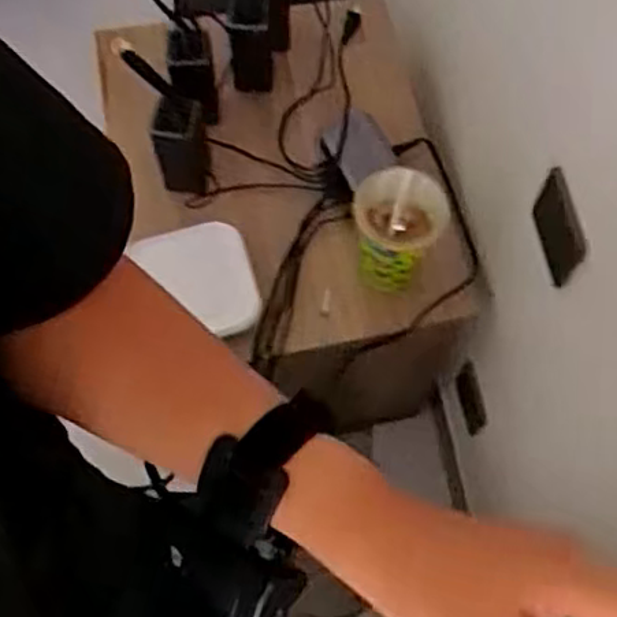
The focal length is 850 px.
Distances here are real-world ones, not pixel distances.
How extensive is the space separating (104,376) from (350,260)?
0.62 metres

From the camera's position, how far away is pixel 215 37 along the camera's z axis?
0.95 metres

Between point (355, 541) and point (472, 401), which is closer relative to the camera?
point (355, 541)

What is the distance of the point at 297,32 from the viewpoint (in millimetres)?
1015

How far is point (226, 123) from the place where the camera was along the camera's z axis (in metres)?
1.01

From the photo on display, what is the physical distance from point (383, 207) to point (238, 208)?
213 millimetres

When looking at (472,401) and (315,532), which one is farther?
(472,401)

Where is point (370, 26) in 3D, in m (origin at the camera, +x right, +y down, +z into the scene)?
(0.077, -0.360, 1.056)

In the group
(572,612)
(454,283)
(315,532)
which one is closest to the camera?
(572,612)

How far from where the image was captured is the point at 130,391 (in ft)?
1.20

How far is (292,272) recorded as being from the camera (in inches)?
39.18

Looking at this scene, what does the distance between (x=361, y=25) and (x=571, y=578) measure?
88.0 centimetres

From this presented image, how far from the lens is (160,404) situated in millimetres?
365

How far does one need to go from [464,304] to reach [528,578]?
661 mm

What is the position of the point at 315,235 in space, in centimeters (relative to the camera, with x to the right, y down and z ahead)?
(0.8, -8.5, 98.4)

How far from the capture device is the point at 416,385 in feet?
4.00

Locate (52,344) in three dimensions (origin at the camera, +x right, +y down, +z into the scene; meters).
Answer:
(-0.105, 0.014, 0.367)

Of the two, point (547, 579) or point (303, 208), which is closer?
point (547, 579)

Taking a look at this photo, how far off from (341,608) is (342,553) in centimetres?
99.4

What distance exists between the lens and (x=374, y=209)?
87.7cm

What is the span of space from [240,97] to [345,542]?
786 millimetres

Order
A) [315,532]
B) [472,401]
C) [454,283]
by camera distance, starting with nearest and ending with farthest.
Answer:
1. [315,532]
2. [454,283]
3. [472,401]

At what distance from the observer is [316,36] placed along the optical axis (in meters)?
1.03
